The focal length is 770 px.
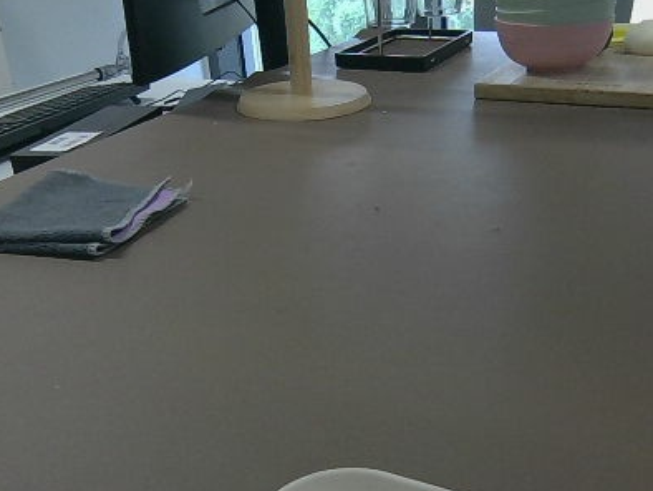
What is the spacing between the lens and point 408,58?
1002 millimetres

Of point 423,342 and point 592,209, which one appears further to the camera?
point 592,209

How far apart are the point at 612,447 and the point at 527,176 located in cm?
33.8

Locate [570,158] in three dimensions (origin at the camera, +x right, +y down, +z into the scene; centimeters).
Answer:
(20.6, -7.3, 64.7)

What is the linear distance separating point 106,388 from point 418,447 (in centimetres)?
15.6

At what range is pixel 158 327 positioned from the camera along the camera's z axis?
42.7cm

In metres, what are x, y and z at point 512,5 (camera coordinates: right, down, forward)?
(0.202, -0.258, 0.839)

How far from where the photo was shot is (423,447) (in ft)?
1.03

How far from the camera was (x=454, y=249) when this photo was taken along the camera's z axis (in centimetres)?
49.4

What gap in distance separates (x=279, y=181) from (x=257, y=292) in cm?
20.3

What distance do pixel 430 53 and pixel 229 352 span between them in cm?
70.8

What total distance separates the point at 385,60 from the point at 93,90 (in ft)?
1.96

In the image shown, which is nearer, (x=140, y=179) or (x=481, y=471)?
(x=481, y=471)

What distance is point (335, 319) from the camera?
1.378 feet

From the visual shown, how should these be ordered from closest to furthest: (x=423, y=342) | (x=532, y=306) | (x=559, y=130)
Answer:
(x=423, y=342) → (x=532, y=306) → (x=559, y=130)

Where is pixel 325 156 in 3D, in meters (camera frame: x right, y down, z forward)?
(0.000, -0.079, 0.697)

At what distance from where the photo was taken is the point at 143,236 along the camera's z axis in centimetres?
55.1

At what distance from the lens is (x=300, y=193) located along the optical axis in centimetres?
61.3

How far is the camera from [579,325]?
1.297 ft

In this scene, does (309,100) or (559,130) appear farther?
(309,100)

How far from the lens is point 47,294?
0.47 meters

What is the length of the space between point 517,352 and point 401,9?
882mm

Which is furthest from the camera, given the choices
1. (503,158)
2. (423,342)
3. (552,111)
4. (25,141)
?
(25,141)
